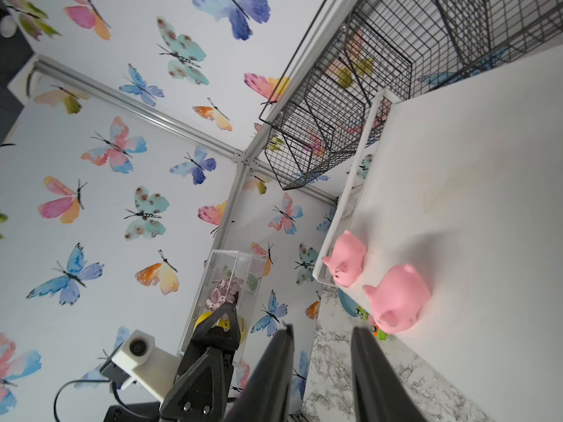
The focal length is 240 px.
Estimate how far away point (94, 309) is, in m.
0.612
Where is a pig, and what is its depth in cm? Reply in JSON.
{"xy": [399, 296], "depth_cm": 15.3}
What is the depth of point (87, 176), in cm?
64.4
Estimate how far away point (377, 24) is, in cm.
36.2
